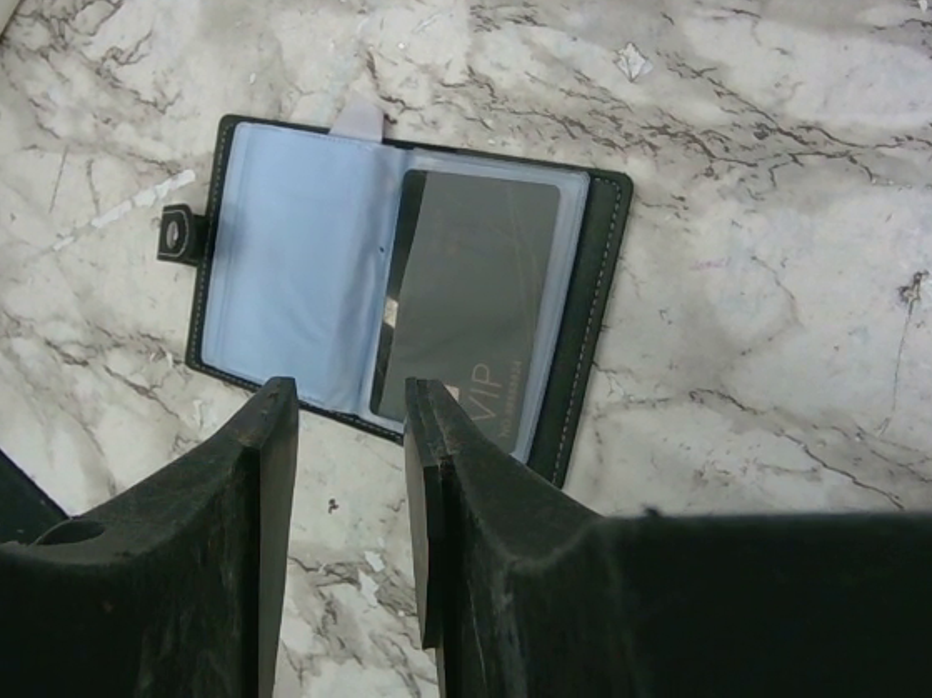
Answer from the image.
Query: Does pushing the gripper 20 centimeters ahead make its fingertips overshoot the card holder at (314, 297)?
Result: Yes.
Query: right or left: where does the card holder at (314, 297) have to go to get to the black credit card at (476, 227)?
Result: Right.
